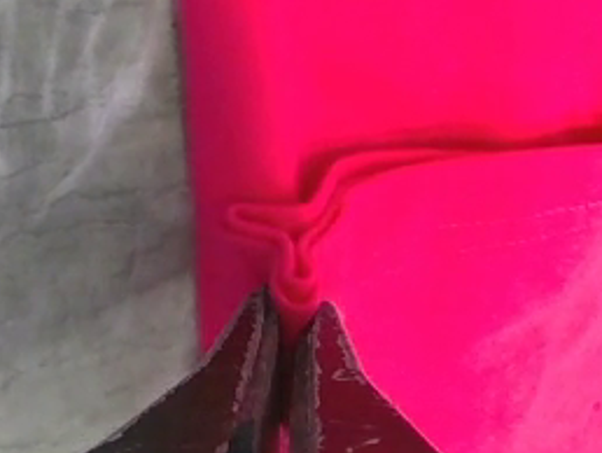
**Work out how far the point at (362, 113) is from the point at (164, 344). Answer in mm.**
Going straight from the point at (362, 113) to the point at (164, 344) covers 56 millimeters.

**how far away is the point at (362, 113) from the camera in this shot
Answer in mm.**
The camera depth at the point at (362, 113) is 157 millimeters.

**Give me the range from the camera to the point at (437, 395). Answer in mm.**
In this image, the depth of the point at (437, 395) is roughly 196 millimeters.

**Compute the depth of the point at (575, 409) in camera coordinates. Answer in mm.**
The point at (575, 409) has a depth from the camera of 241 millimeters.

